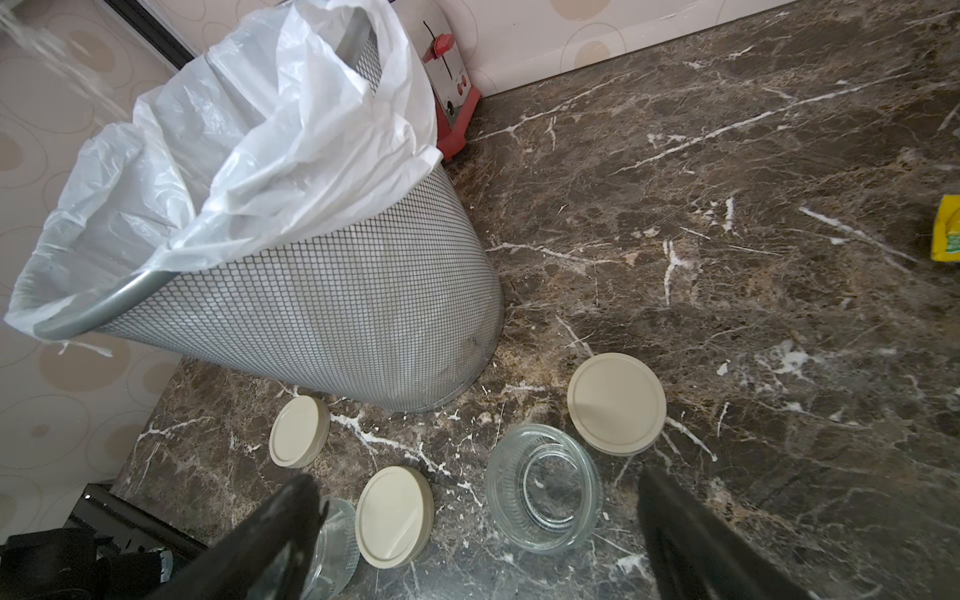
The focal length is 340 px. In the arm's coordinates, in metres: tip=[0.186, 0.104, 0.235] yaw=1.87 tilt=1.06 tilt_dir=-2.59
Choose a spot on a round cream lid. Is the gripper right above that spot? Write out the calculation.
Round cream lid: at (615, 392)
Where the gripper would land: (582, 506)
Offset right in the image ≈ 0.032 m
Offset up in the image ≈ 0.080 m
Image right, in the arm's axes = (cos(yaw), sin(yaw)) = (cos(1.87), sin(1.87)) = (-0.295, 0.956)
Image up, in the arm's axes = (-sin(yaw), cos(yaw)) = (-0.956, -0.295)
Move = offset right × image right + offset up × image up = 0.032 × (-0.295, 0.956) + 0.080 × (-0.956, -0.295) = (-0.086, 0.007) m
New position = tip + move = (0.186, 0.104) + (-0.086, 0.007) = (0.100, 0.111) m
Length of the move = √((-0.086)² + 0.007²) = 0.086 m
Lined up (within 0.02 m)? 0.086 ≥ 0.02, so no
